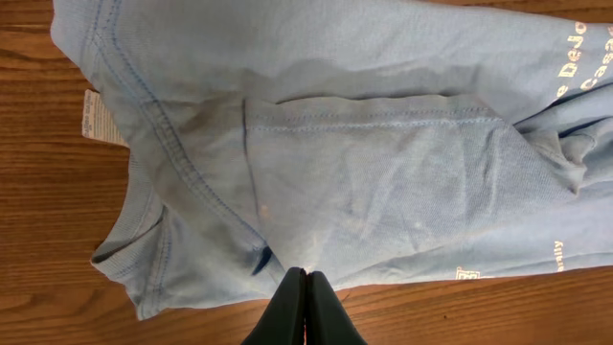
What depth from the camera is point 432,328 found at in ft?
0.896

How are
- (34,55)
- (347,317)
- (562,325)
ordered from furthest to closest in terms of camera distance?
(562,325), (34,55), (347,317)

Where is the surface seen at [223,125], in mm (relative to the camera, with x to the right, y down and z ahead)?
(-45, -26, 166)

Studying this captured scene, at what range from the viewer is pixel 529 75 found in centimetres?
17.5

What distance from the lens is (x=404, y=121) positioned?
6.70 inches

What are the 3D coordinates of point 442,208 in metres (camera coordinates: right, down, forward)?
(0.079, 0.021, 0.183)

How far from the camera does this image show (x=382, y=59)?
0.168 m

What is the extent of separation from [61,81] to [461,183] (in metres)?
0.219

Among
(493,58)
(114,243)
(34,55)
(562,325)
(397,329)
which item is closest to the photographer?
(34,55)

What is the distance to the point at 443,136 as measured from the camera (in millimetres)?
172

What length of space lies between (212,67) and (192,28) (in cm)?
2.0

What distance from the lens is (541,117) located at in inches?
7.38

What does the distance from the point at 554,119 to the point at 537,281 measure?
0.509 ft

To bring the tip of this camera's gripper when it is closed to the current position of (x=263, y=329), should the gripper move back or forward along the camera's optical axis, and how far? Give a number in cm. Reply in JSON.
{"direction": "back", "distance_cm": 3.6}

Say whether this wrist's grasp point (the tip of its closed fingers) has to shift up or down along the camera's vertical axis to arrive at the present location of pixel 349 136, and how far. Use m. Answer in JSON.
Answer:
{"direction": "up", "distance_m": 0.054}

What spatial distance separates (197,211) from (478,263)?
0.667 ft

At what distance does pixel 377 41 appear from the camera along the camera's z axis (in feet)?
0.535

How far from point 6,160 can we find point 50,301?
105 mm

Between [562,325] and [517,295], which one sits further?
[562,325]

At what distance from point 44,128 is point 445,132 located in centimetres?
21.6

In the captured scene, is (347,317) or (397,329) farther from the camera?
(397,329)

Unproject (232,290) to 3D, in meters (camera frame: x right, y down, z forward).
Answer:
(-0.052, 0.081, 0.213)

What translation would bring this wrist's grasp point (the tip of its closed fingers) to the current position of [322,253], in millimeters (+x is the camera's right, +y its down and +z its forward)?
(10, 16, 97)

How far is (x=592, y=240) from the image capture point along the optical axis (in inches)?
9.69

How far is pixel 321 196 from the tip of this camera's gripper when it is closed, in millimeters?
86

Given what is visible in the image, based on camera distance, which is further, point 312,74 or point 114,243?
point 114,243

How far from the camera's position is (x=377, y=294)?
0.248 meters
